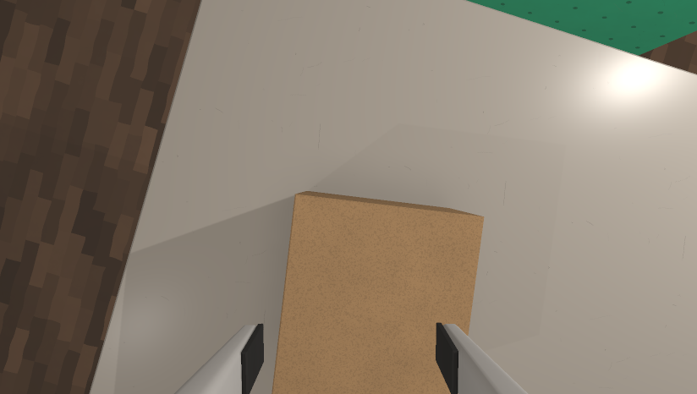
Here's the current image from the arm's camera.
Q1. what depth is the box at 372,296 at
(in cm)
A1. The estimated depth of the box at 372,296 from the camera is 21.7cm.

Q2. Camera-to-pixel 261,369 range? (in cm)
A2. From where the picture was taken, pixel 261,369 is about 29.2cm away.

Q3. What's the 3D distance pixel 581,222 to the box at 372,296? (in cm)
A3. Measured in 3D, the distance from pixel 581,222 to the box at 372,296 is 19.1cm.

Q4. what's the real distance pixel 402,43 to pixel 358,95
(in cm)
A4. In the real scene, pixel 402,43 and pixel 358,95 are separated by 5.2cm, point to point.

Q5. How much is the distance from pixel 1,55 to pixel 261,369? (in cm)
A5. The straight-line distance between pixel 1,55 and pixel 261,369 is 117.7cm.

Q6. What's the camera's distance to pixel 375,85? (in cm)
A6. From the lens, pixel 375,85 is about 28.4cm away.

Q7. What's the as-the-crow-flies distance from pixel 375,85 to pixel 430,98? (in cm)
A7. Pixel 375,85 and pixel 430,98 are 4.4cm apart.

